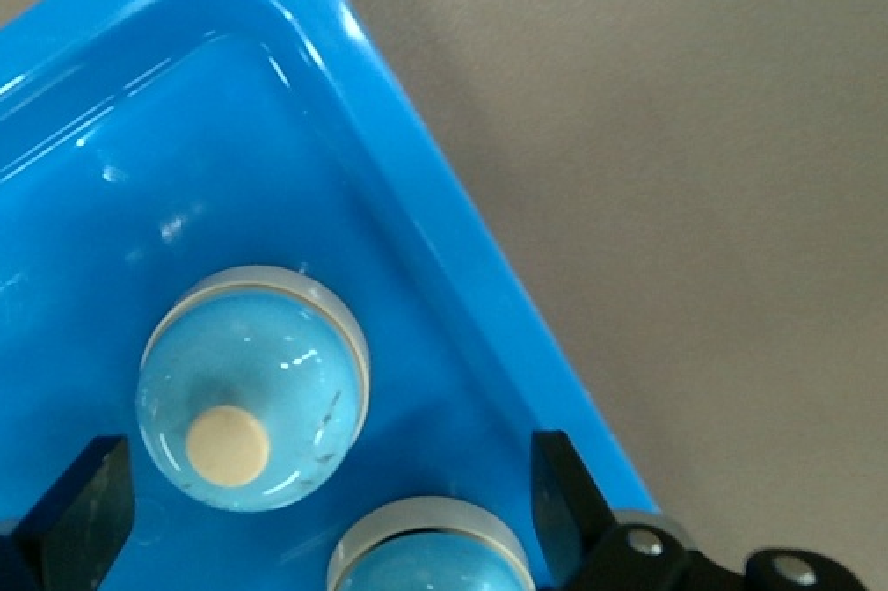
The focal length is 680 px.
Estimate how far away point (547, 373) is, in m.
0.17
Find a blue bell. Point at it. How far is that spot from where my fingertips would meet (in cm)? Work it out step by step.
Where the fingertips would meet: at (330, 445), depth ≈ 16.4 cm
Blue bell: at (257, 384), depth ≈ 16.5 cm
Ahead = object depth - fingertip depth = 16.5 - 16.4 = 0.1 cm
Right of the fingertips ≈ -1.8 cm
Down from the fingertips ≈ -1.4 cm
Total distance = √(ahead² + right² + down²) = √(0.1² + (-1.8)² + (-1.4)²) = 2.3 cm
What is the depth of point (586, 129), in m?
0.19
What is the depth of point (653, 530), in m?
0.10
